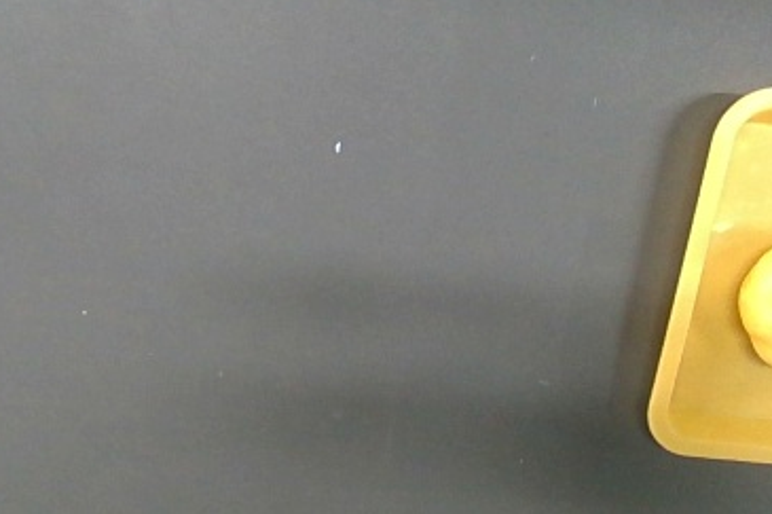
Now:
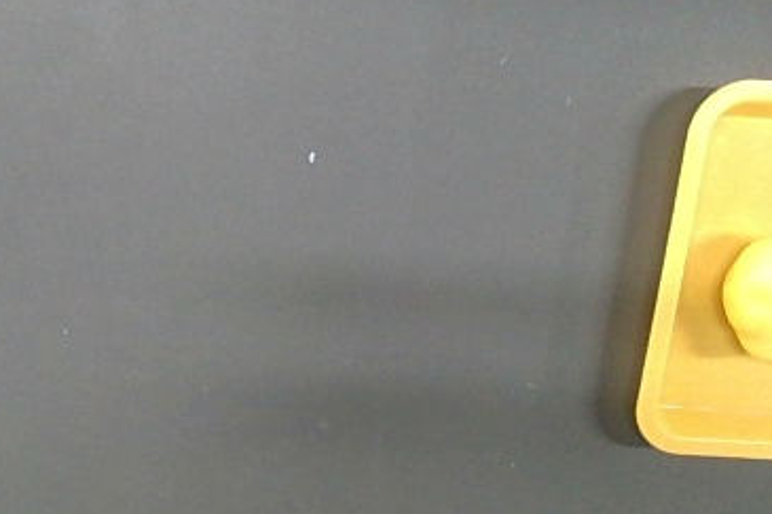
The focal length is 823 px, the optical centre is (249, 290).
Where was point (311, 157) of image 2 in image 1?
[338, 147]
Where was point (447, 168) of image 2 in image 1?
[472, 163]
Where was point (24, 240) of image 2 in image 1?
[46, 219]
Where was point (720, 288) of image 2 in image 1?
[736, 294]
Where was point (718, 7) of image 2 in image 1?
[746, 14]
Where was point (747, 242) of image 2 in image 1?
[765, 249]
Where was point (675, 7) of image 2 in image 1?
[704, 13]
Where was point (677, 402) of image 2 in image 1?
[688, 406]
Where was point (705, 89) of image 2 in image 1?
[730, 96]
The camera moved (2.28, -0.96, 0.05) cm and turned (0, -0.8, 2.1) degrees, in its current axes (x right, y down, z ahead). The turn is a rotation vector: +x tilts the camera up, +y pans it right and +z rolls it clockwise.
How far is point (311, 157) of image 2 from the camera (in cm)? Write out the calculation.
In image 1: (338, 147)
Lens distortion: small
With the camera's turn undone = (338, 147) rotated by (0, 0.8, -2.1) degrees = (344, 143)
Shift in x = 344 - 311 = 33 px
Pixels from centre = 344 - 249 = 95 px
Depth = (focal length · move right - pixels from centre · move ahead) / shift = (823 · 2.28 - 95 · 0.05) / 33 = (1876.44 - 4.75) / 33 = 1871.69 / 33 = 56.7 cm
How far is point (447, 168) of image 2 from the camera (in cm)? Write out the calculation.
In image 1: (472, 163)
Lens distortion: small
With the camera's turn undone = (472, 163) rotated by (0, 0.8, -2.1) degrees = (480, 154)
Shift in x = 480 - 447 = 33 px
Pixels from centre = 480 - 249 = 231 px
Depth = (focal length · move right - pixels from centre · move ahead) / shift = (823 · 2.28 - 231 · 0.05) / 33 = (1876.44 - 11.55) / 33 = 1864.89 / 33 = 56.5 cm
